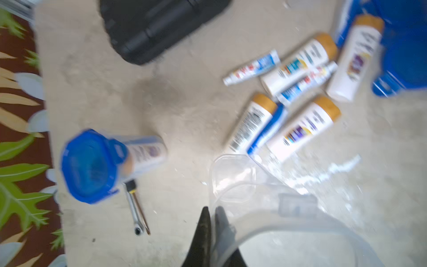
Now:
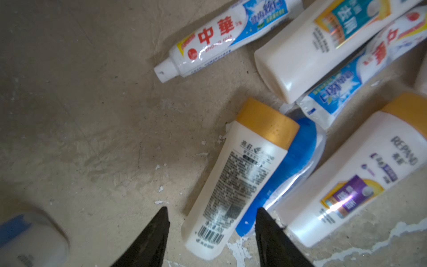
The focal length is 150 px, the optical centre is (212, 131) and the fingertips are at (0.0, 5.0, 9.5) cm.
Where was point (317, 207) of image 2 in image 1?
[281, 137]
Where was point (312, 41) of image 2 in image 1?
[279, 74]
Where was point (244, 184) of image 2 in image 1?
[252, 125]
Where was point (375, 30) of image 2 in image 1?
[303, 72]
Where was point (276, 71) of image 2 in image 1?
[267, 84]
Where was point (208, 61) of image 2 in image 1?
[244, 79]
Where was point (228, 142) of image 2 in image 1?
[247, 108]
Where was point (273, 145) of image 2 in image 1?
[266, 111]
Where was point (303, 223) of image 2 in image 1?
[275, 143]
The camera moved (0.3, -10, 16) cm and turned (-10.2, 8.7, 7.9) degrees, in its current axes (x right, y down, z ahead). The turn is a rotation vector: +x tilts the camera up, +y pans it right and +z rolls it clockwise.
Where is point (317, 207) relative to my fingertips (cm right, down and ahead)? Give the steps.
Match in image 1: (281, 137)
Lens distortion: small
Without the rotation = (281, 137) rotated by (10.2, -8.7, -7.9) degrees = (254, 103)
Parallax in y = 103 - 207 = -104 px
Pixels from centre = 103 - 131 = -28 px
Depth = (focal length * move down - pixels from centre * move ahead) / parallax = (150 * (-10) - (-28) * 16) / (-104) = (-1500 - (-448)) / (-104) = -1052 / (-104) = 10.1 cm
Right of the camera ≈ 7.1 cm
Down from the camera ≈ 4.8 cm
Offset = (right, down, depth) - fingertips = (7.1, 4.8, 10.1) - (0.0, 5.0, 9.5) = (7.1, -0.2, 0.6) cm
Is that point where the fingertips would close? no
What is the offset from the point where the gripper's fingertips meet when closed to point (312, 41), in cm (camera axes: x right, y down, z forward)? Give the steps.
Match in image 1: (279, 74)
Lens distortion: small
Without the rotation = (279, 74) rotated by (10.2, -8.7, -7.9) degrees = (248, 37)
Parallax in x = 248 - 312 = -64 px
Pixels from centre = 248 - 212 = 36 px
Depth = (focal length * move right - pixels from centre * move ahead) / parallax = (150 * 0.3 - 36 * 16) / (-64) = (45 - 576) / (-64) = -531 / (-64) = 8.3 cm
Right of the camera ≈ 5.6 cm
Down from the camera ≈ -4.7 cm
Offset = (right, down, depth) - fingertips = (5.6, -4.7, 8.3) - (0.0, 5.0, 9.5) = (5.6, -9.7, -1.2) cm
Is that point where the fingertips would close? no
